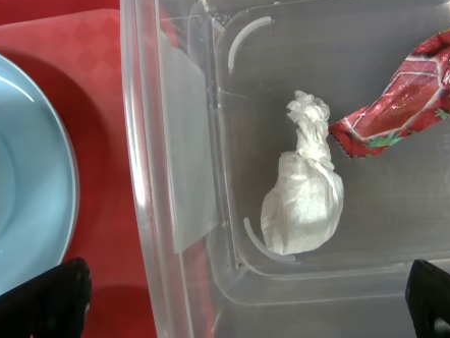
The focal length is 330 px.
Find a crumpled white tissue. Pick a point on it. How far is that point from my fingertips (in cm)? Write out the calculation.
Where the fingertips would meet: at (247, 274), depth: about 9.5 cm
Crumpled white tissue: at (304, 201), depth: about 16.2 cm
Ahead = object depth - fingertip depth = 16.2 - 9.5 = 6.7 cm
Right of the fingertips: about 2.8 cm
Down from the fingertips: about -1.2 cm
Straight-line distance = sqrt(ahead^2 + right^2 + down^2) = sqrt(6.7^2 + 2.8^2 + (-1.2)^2) = 7.4 cm
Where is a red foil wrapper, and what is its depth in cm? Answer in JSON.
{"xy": [445, 68], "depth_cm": 18.2}
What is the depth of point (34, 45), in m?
0.21
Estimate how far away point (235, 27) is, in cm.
20.5
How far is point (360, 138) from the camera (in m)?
0.18
